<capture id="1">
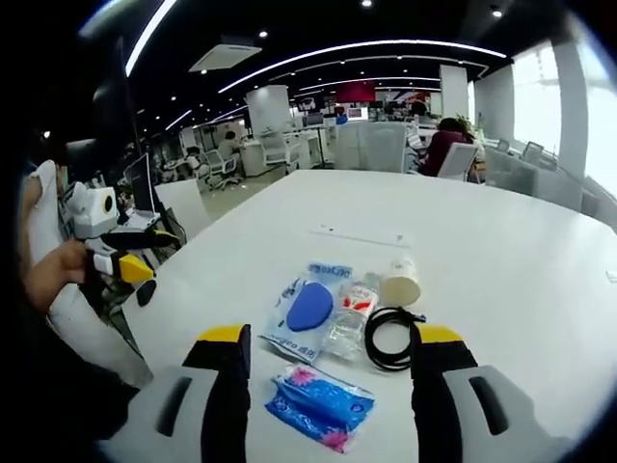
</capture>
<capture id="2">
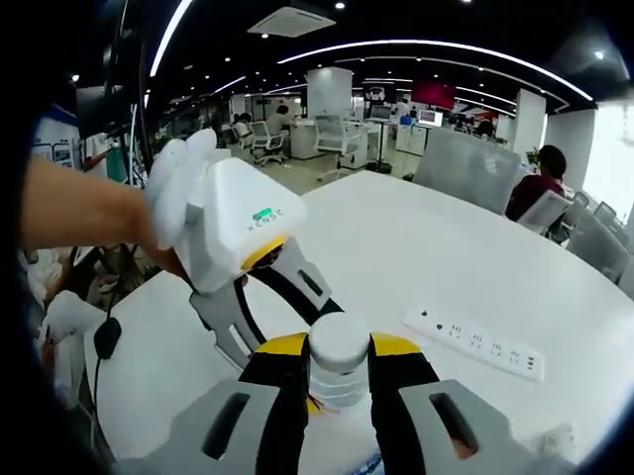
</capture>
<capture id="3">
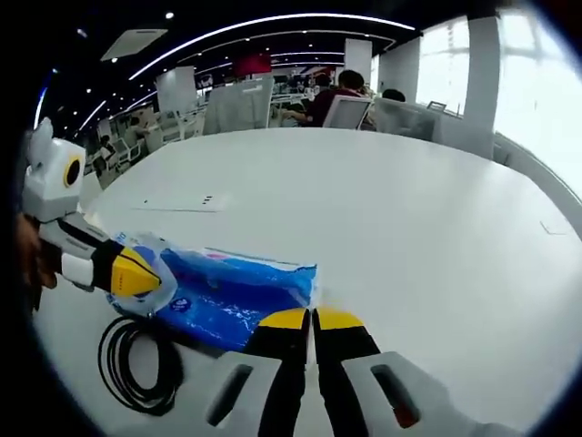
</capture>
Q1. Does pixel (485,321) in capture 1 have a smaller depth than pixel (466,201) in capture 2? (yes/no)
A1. yes

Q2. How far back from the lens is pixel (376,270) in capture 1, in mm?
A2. about 453 mm

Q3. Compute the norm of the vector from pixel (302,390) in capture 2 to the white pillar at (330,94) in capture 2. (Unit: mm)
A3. about 5938 mm

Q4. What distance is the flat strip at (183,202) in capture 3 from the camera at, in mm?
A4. about 339 mm

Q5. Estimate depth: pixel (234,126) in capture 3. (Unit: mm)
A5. about 893 mm

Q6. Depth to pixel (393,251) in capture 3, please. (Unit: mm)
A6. about 236 mm

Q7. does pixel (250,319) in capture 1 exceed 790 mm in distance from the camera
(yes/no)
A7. no

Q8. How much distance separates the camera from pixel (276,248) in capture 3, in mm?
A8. about 244 mm

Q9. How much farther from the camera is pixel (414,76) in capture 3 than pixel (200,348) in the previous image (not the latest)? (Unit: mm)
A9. 2441 mm

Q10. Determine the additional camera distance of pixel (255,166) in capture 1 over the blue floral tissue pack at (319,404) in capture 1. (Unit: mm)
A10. about 3756 mm

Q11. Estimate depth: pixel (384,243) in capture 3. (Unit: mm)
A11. about 248 mm

